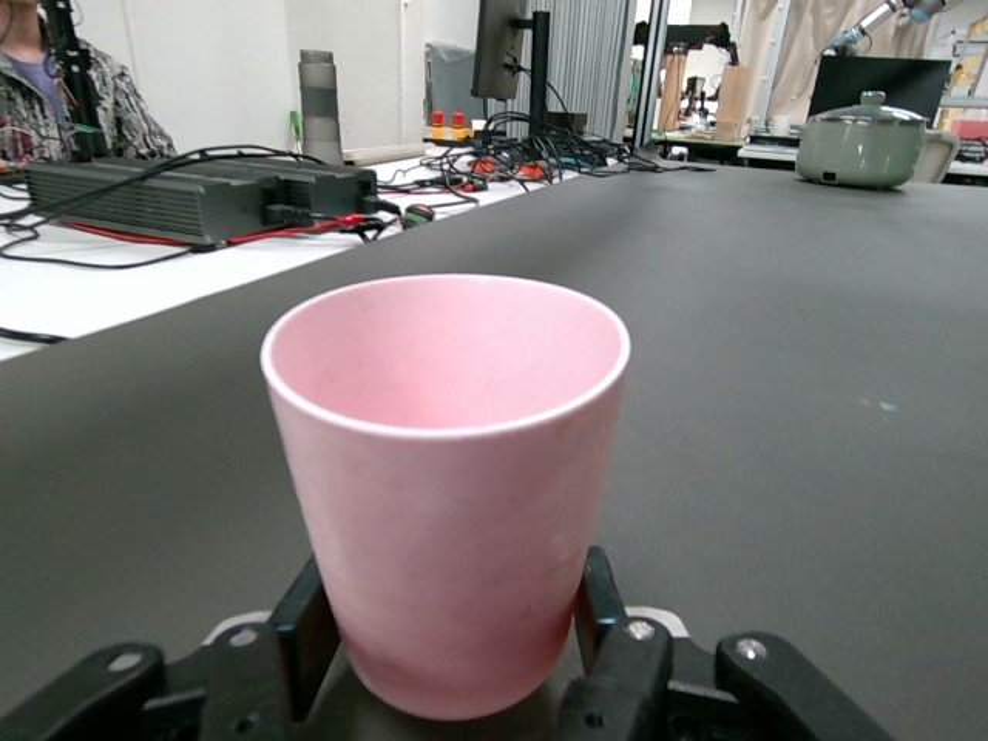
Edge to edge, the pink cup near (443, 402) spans 0.059 metres.
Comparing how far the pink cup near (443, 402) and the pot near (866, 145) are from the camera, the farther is the pot.
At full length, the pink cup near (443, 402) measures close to 0.101 metres.
